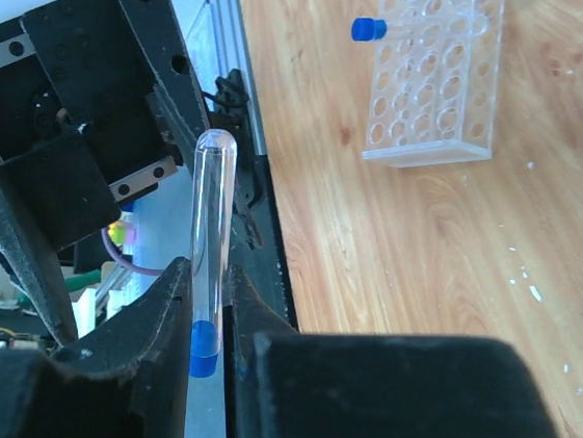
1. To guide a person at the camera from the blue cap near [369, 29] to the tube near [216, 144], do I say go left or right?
Left.
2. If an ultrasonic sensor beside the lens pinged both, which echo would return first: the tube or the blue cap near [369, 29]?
The tube.
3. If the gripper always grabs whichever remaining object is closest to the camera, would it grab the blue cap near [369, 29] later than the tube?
Yes.
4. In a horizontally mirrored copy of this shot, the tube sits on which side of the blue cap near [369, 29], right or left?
Right.
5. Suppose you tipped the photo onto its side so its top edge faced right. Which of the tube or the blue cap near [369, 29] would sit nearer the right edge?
The blue cap.
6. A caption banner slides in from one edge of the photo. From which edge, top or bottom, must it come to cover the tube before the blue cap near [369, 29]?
Bottom.
